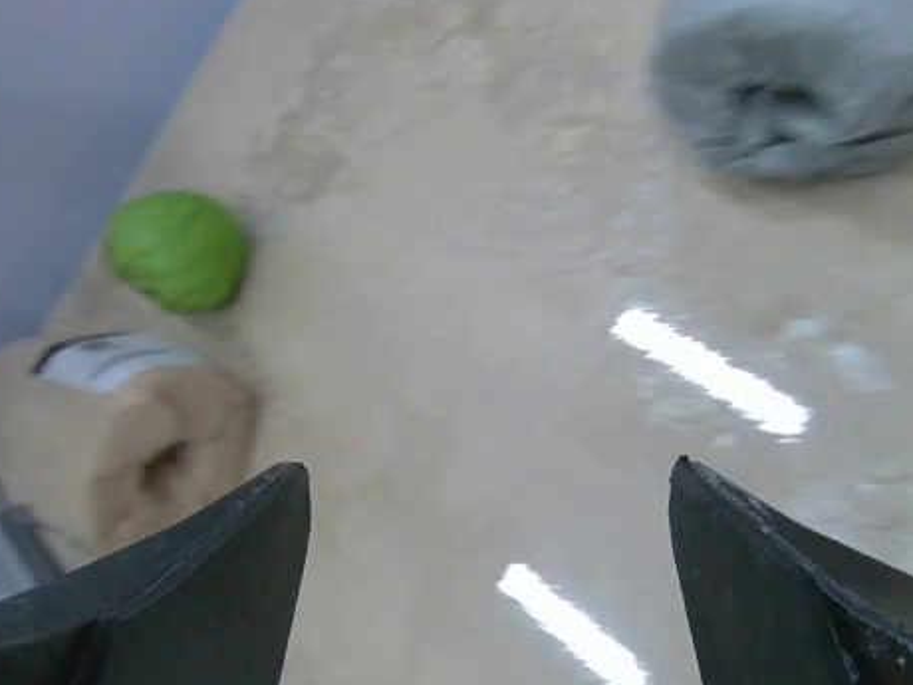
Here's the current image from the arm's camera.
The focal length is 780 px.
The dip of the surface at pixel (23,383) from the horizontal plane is 14°.
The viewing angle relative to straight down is 35°.
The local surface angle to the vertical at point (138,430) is 4°.
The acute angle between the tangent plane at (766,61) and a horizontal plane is 84°.
